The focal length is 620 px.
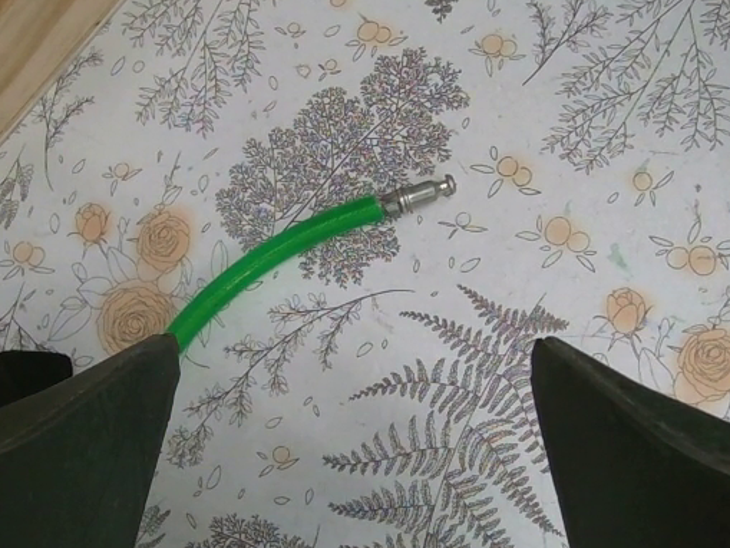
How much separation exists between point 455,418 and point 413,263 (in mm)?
70

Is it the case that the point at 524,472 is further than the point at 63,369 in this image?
No

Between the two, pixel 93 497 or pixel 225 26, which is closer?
pixel 93 497

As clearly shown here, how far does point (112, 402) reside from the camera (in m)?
0.111

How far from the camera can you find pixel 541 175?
27.6 cm

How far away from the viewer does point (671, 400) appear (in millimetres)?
102

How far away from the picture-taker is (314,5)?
0.305 meters

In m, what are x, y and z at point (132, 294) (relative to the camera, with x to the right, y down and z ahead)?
(-0.110, 0.010, 0.292)

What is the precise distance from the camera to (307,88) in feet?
0.978

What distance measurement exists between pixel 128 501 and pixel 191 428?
6.45 inches

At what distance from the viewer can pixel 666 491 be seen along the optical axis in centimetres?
8.5

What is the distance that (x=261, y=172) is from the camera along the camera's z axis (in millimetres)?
294

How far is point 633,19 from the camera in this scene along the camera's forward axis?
28.2cm

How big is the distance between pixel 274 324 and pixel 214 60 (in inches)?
5.39

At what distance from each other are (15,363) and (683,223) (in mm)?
300

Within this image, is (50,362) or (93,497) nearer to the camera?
(93,497)

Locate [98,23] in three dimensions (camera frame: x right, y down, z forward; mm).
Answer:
(-138, -130, 316)

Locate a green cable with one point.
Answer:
[256, 276]
